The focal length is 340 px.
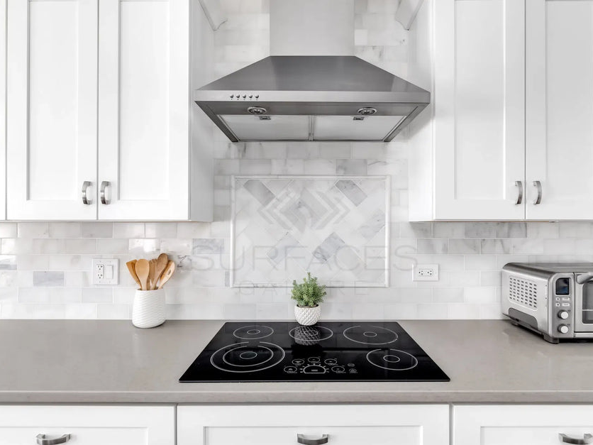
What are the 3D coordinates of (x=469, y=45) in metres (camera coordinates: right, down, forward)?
(0.70, -0.72, 1.36)

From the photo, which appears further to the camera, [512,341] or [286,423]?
[512,341]

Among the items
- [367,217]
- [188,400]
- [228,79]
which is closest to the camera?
[188,400]

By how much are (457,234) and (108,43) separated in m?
1.79

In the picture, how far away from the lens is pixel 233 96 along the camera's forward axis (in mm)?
1172

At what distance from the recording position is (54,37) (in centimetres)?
139

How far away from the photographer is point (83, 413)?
1.03 metres

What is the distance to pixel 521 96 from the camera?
136 centimetres

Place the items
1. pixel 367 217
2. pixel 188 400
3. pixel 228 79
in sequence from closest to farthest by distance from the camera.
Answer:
1. pixel 188 400
2. pixel 228 79
3. pixel 367 217

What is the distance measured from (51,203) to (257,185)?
87cm

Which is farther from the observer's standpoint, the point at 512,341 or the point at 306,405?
the point at 512,341

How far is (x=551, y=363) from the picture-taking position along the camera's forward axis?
46.3 inches

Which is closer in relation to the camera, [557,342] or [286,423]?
[286,423]

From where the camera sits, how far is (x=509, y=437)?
1.03 metres

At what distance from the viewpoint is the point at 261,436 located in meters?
1.03

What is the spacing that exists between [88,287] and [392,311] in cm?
155

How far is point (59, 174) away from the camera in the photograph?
4.58 ft

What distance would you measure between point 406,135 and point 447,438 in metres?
1.30

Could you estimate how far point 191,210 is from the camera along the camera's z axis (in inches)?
55.6

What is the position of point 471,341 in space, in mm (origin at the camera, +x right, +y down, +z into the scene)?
(728, 495, 1396)

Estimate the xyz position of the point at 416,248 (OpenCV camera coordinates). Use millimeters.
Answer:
(614, 130, 1718)

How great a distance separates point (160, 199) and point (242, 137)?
498mm

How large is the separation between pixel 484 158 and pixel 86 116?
1.62 m
